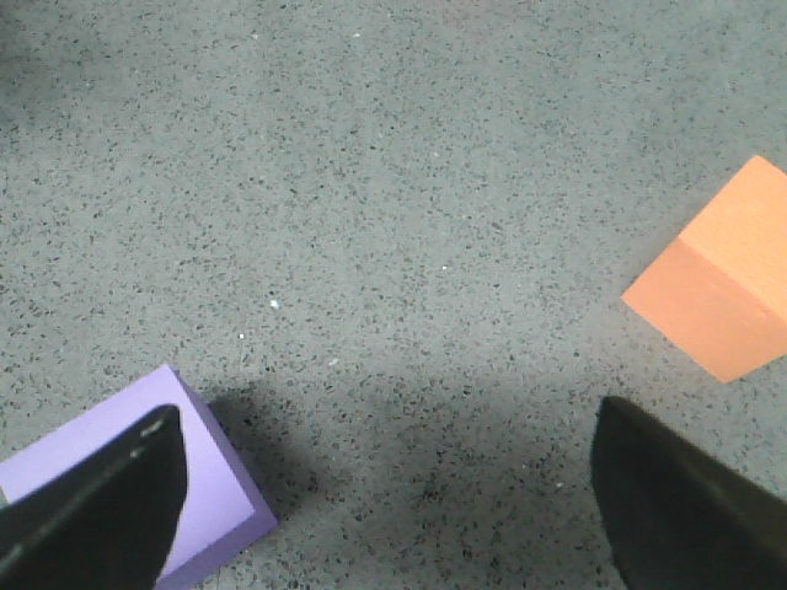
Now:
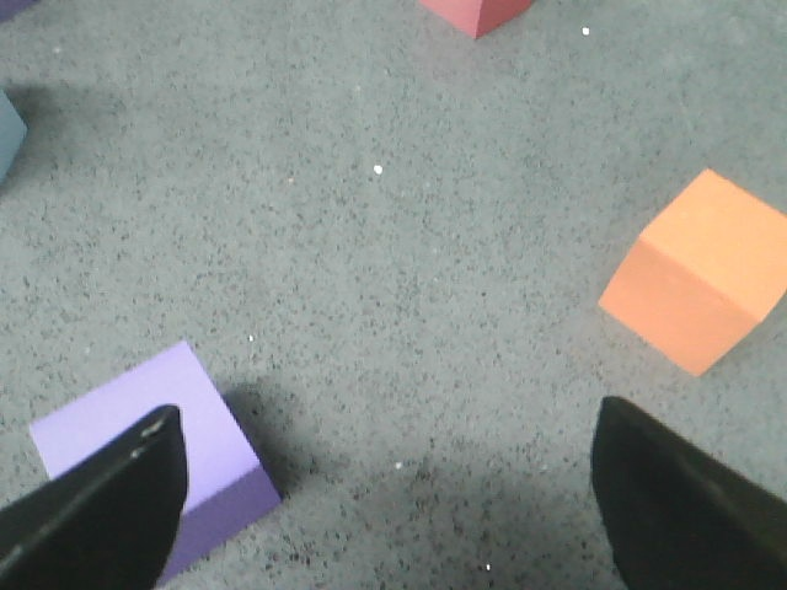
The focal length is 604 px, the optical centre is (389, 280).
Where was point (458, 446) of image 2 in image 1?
[467, 461]
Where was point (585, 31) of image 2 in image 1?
out of view
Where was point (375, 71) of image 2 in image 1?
[377, 14]
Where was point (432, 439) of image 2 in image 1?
[439, 453]
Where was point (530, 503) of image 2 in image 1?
[543, 522]
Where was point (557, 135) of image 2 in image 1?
[582, 97]
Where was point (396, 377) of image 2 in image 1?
[401, 383]
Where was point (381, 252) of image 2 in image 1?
[385, 236]
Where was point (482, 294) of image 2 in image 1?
[495, 285]
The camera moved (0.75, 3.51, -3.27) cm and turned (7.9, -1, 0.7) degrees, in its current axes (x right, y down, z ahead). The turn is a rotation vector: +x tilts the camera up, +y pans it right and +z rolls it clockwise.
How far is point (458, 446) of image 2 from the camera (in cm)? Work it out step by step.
Same point in image 1: (467, 461)
Lens distortion: small
Corrected for the turn = (467, 461) rotated by (-7.9, 1, -0.7) degrees = (485, 556)
Shift in y = 556 - 446 = 110 px
Pixels from centre = 556 - 280 = 276 px
Depth = (focal length * move down - pixels from centre * move ahead) / shift = (604 * 3.51 - 276 * (-3.27)) / 110 = (2120.04 - (-902.52)) / 110 = 3022.56 / 110 = 27.5 cm
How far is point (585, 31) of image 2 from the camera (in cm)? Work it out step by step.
Same point in image 1: out of view, so can't triangulate
Estimated depth ≈ 44.6 cm
